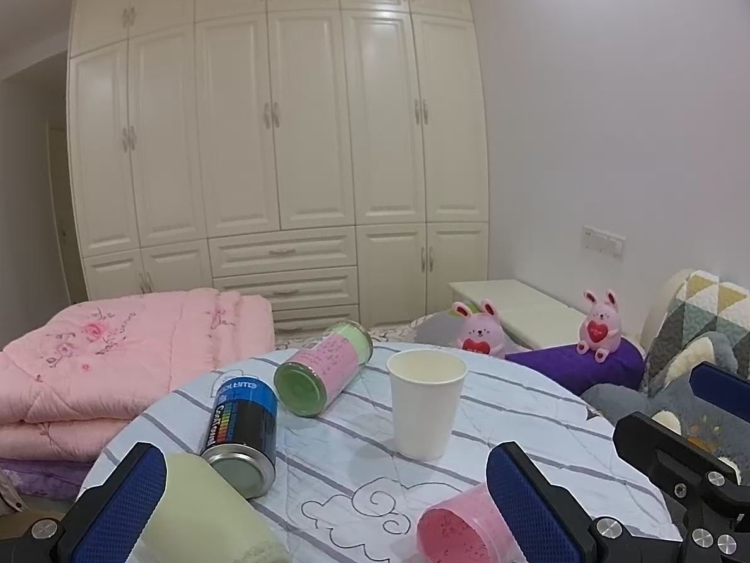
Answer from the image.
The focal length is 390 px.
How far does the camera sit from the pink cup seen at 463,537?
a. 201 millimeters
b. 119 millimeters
a
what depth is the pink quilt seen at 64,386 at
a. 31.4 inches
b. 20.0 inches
a
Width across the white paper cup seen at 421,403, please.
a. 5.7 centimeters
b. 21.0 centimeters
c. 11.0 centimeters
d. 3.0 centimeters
a
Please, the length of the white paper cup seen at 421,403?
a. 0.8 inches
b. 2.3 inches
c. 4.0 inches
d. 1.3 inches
c
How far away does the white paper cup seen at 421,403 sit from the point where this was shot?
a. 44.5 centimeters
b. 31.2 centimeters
b
